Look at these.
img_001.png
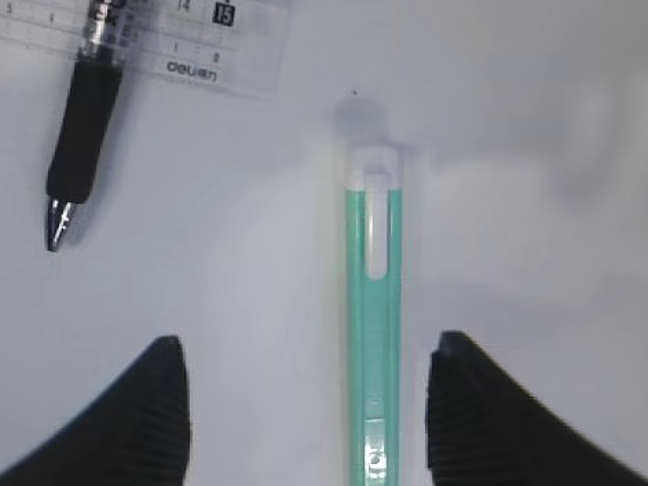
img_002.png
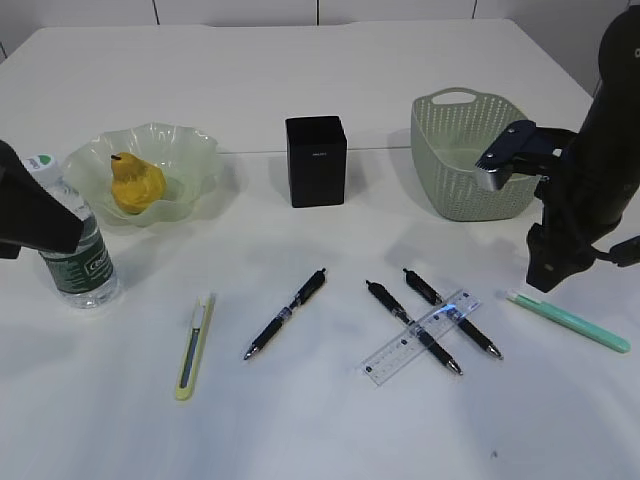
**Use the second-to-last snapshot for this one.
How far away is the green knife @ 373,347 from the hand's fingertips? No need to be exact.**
8 cm.

